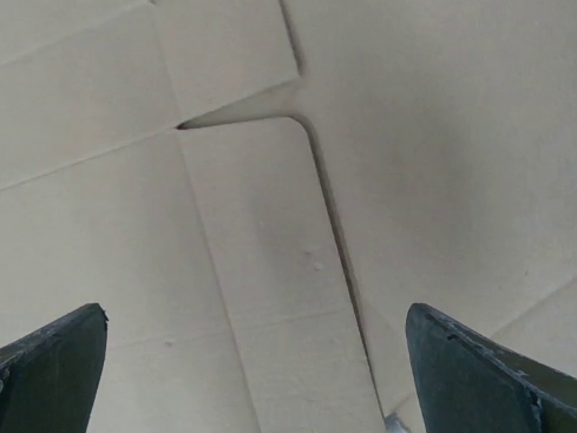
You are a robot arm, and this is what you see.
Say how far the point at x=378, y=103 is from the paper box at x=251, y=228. 3.0 in.
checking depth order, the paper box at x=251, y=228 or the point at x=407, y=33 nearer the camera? The point at x=407, y=33.
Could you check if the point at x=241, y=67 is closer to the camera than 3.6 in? No.
